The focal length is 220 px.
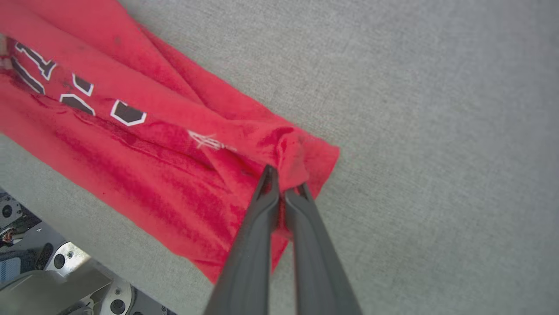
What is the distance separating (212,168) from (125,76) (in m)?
0.09

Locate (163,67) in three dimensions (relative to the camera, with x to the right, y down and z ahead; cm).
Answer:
(-8.6, -6.5, 16.0)

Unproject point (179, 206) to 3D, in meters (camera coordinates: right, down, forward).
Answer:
(-0.072, 0.038, 0.155)

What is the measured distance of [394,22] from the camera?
171 millimetres

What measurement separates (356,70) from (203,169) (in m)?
0.14

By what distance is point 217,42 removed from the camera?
0.17 meters

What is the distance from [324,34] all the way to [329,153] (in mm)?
96

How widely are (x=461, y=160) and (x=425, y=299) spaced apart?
0.351 feet

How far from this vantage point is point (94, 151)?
0.16m

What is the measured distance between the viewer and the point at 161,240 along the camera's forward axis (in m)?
0.16

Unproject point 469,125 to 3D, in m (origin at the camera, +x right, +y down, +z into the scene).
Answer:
(0.148, -0.021, 0.161)

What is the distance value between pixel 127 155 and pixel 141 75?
0.196ft

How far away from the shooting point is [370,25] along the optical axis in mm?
170

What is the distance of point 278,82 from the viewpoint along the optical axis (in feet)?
0.54

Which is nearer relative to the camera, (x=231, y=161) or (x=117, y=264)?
(x=231, y=161)

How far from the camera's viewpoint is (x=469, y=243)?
0.15 metres

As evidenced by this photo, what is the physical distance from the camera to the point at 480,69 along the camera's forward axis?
166 millimetres

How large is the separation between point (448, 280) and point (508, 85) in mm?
162

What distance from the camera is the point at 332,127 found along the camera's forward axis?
16.2cm
